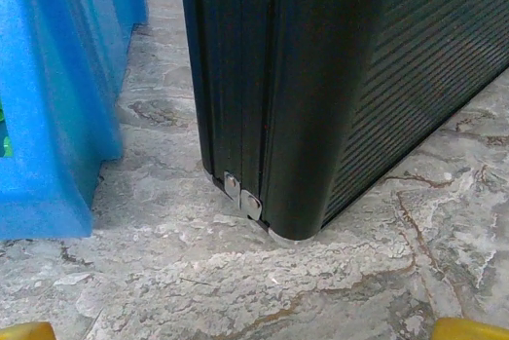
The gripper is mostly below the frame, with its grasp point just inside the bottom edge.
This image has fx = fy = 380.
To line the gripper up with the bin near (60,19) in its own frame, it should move 6 cm left and 7 cm up.
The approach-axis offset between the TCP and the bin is 8 cm.
